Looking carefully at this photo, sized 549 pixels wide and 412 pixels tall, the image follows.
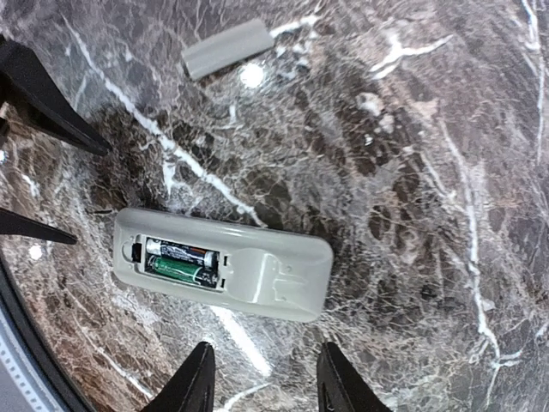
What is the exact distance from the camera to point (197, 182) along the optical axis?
174 millimetres

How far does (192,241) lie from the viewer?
6.12 inches

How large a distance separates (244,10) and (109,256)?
0.630 feet

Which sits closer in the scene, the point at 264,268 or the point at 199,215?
the point at 264,268

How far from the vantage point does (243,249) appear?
5.96 inches

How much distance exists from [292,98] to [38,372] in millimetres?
349

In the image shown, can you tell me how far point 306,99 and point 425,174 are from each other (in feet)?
0.274

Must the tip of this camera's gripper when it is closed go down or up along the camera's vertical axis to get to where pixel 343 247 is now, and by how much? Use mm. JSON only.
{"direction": "up", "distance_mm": 28}

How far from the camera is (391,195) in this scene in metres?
0.160

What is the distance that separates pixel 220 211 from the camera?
0.173 metres

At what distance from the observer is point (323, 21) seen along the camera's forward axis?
0.158 metres

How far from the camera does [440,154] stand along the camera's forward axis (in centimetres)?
15.4

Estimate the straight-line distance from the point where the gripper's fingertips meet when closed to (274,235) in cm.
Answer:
6.9

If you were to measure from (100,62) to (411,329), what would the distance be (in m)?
0.288

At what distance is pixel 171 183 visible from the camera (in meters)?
0.177

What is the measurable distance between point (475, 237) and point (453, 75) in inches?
4.11

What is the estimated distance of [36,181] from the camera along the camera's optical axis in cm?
19.4

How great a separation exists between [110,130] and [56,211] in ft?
0.267

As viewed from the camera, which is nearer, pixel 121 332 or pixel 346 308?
pixel 346 308

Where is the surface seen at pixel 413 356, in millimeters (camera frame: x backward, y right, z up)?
(-162, 99, -100)

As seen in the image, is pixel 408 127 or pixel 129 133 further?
pixel 129 133

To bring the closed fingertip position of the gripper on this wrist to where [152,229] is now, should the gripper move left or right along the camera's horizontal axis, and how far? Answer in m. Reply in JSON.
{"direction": "left", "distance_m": 0.065}

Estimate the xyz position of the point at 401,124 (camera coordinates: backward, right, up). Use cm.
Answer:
(-15.6, 7.9, 4.9)

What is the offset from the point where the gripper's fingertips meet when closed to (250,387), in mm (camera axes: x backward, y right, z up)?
(-85, -11, -74)

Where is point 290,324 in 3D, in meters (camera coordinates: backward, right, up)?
(-0.172, 0.015, -0.073)
